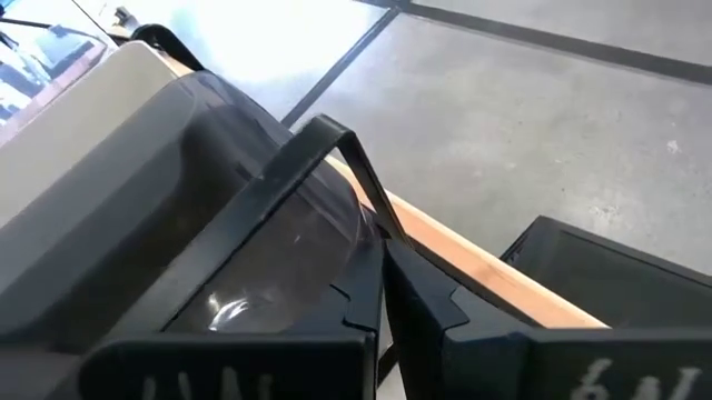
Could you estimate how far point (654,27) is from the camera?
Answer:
roughly 127.3 cm
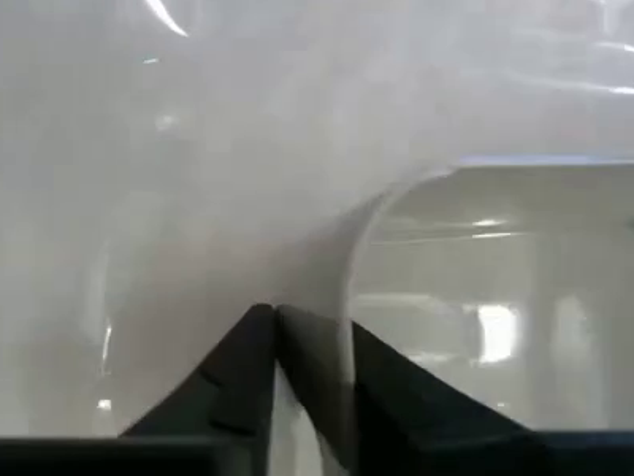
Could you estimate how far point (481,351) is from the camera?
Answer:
roughly 17.2 cm
